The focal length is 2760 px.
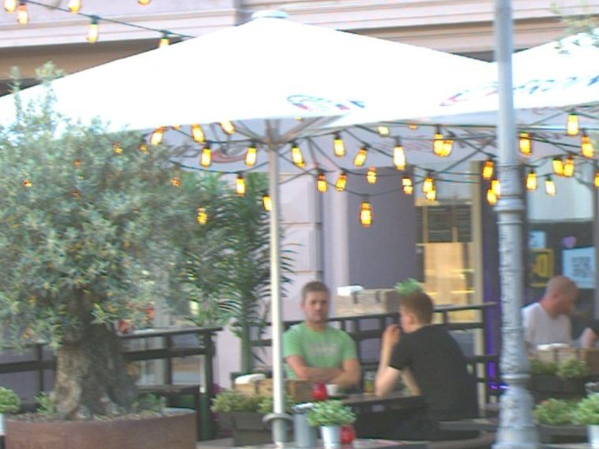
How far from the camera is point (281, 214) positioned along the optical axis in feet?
60.5

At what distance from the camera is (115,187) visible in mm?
13174

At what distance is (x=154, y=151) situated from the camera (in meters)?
13.3

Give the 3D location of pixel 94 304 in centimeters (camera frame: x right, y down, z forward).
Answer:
(-99, 38, 1329)

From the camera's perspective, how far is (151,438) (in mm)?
13318

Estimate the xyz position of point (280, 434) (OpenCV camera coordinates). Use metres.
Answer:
(-0.11, 1.20, 15.84)

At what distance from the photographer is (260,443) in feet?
52.4

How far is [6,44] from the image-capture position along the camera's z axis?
910 inches

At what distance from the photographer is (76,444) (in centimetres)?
1334

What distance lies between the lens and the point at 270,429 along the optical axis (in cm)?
1590

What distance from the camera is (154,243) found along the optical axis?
1310 centimetres
